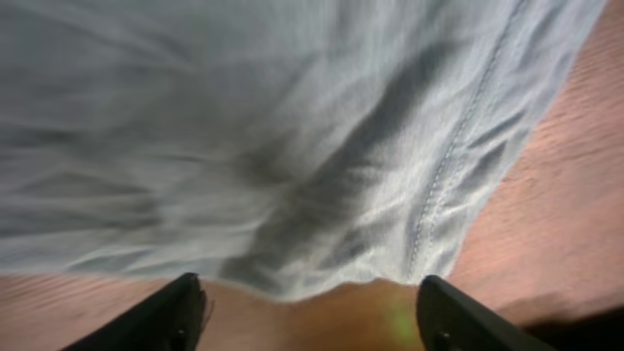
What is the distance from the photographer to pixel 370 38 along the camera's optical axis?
0.087 m

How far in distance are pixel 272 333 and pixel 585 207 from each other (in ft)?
0.492

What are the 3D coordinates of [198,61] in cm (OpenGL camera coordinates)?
(-3.0, 3.1, -8.6)

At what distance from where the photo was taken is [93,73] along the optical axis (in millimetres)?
85

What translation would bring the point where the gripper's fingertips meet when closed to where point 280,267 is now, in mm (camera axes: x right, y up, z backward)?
(-12, -3, -34)

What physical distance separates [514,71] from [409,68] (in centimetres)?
3.4

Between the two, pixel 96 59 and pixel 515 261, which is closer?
pixel 96 59

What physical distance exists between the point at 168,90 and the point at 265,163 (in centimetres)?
3.6

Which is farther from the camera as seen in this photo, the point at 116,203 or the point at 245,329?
the point at 245,329

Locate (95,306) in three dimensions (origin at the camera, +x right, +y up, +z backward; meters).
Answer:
(-0.090, -0.055, -0.131)

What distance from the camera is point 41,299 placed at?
0.126 metres

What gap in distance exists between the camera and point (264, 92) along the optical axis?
0.092 meters

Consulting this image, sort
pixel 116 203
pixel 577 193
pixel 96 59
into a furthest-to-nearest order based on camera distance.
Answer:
pixel 577 193, pixel 116 203, pixel 96 59

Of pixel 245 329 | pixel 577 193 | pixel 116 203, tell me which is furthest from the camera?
pixel 245 329

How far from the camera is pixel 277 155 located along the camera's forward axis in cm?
10.3

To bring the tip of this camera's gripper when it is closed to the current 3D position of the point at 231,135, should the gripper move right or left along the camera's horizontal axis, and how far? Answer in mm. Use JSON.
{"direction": "left", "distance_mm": 24}

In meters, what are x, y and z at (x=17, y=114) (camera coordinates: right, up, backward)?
(-0.082, 0.017, -0.088)

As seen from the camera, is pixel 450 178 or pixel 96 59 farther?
pixel 450 178

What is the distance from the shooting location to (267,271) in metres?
0.129

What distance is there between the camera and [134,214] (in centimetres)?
10.9

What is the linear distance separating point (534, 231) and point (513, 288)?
0.037 metres

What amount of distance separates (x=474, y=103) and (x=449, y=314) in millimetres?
64

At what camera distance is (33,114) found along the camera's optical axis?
0.088 m

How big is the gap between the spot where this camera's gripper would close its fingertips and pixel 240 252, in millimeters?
38

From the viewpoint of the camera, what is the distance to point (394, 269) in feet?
0.451

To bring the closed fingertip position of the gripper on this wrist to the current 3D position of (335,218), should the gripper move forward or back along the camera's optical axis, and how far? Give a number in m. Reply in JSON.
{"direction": "forward", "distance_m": 0.024}
